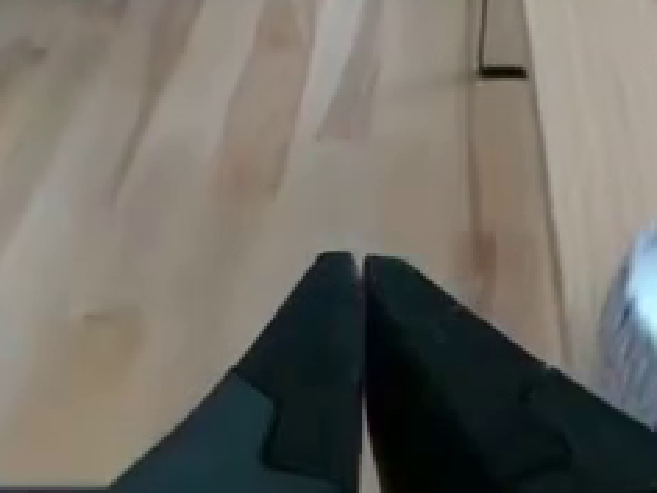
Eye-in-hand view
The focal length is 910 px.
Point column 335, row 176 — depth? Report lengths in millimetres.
489 millimetres or so.

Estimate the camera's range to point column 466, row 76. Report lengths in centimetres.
Maybe 55.2 centimetres.

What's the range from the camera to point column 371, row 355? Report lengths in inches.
It's 3.5 inches away.

